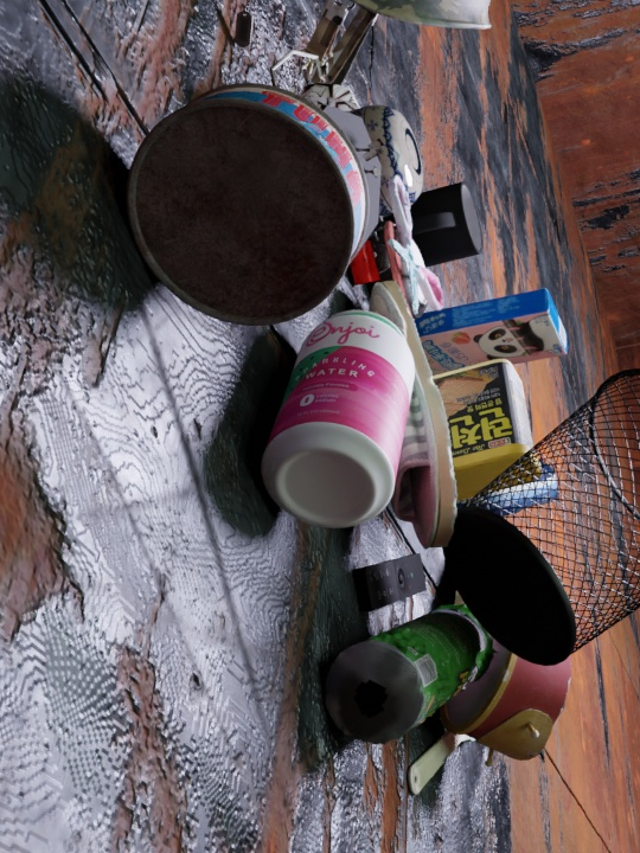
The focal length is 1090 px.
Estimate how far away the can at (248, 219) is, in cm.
62.2
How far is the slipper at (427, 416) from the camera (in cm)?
91.2
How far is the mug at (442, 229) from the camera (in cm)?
114.7
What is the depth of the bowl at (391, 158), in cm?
108.5
